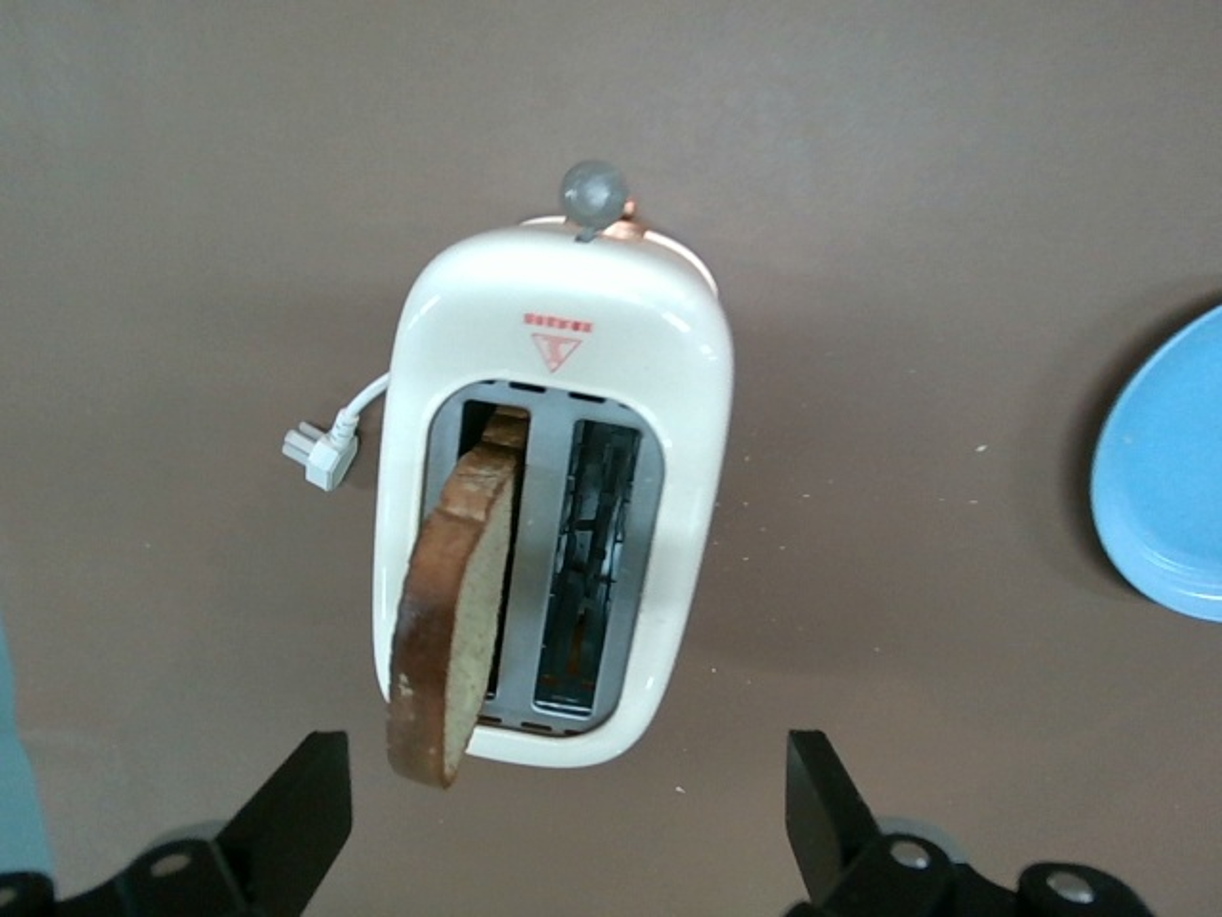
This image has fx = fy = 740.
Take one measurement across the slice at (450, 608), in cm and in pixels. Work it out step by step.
Physical span ≈ 11.8 cm
Opposite edges: (419, 780), (480, 443)
Apparent span = √((480 − 419)² + (780 − 443)²) = 342 px
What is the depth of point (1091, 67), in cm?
36.5
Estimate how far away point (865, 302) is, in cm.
40.7
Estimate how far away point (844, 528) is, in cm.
45.1
